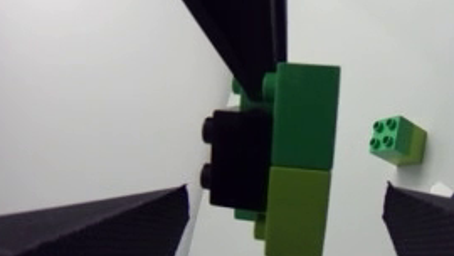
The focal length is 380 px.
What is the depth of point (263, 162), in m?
0.118
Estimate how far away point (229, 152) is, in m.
0.119
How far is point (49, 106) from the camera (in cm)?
68.1
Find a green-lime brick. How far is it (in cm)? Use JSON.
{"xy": [298, 186], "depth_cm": 11.4}
